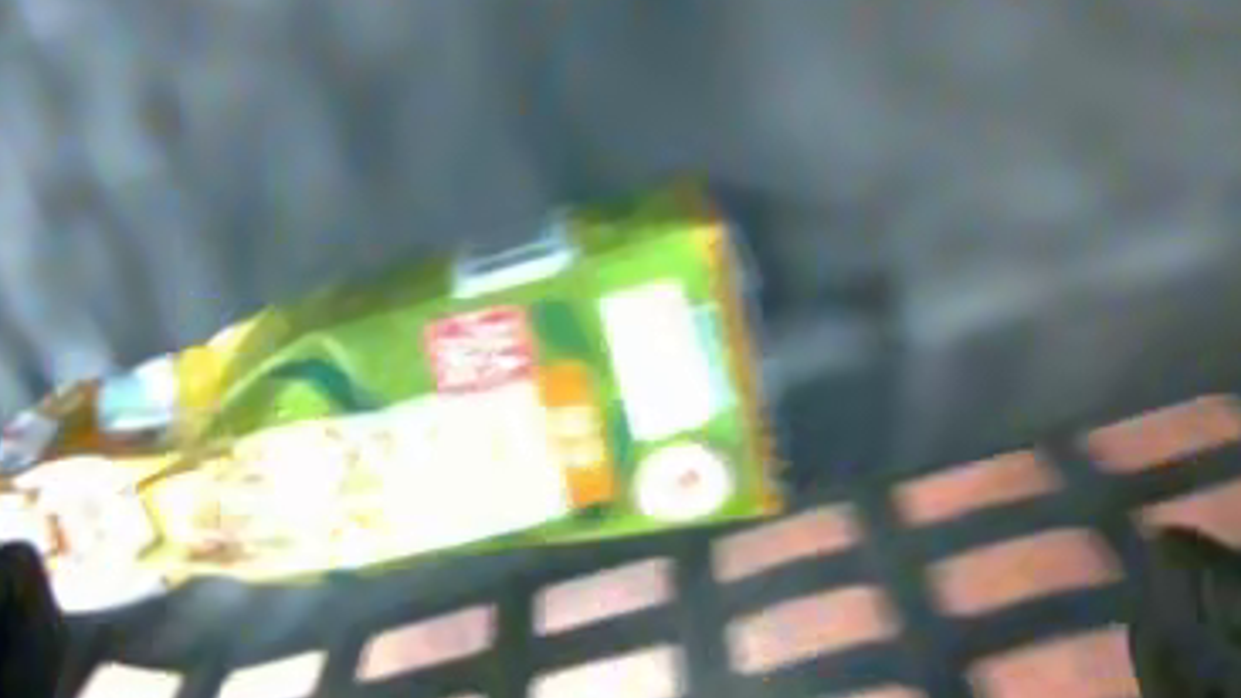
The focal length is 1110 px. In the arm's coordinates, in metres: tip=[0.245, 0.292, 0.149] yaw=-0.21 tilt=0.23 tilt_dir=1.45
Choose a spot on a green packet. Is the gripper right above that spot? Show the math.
Green packet: pixel (500, 401)
Where the gripper would land: (610, 311)
Gap right in the picture ≈ -0.017 m
Gap up in the picture ≈ -0.014 m
Picture right, in the arm's axes = (cos(yaw), sin(yaw)) = (cos(-0.21), sin(-0.21)) = (0.978, -0.208)
Picture up, in the arm's axes = (-sin(yaw), cos(yaw)) = (0.208, 0.978)
Move = gap right × picture right + gap up × picture up = -0.017 × (0.978, -0.208) + (-0.014) × (0.208, 0.978) = (-0.020, -0.010) m
Target = tip + move = (0.245, 0.292) + (-0.020, -0.010) = (0.225, 0.282) m
Length of the move = √((-0.020)² + (-0.010)²) = 0.022 m
Lined up (within 0.02 m)? 0.022 ≥ 0.02, so no
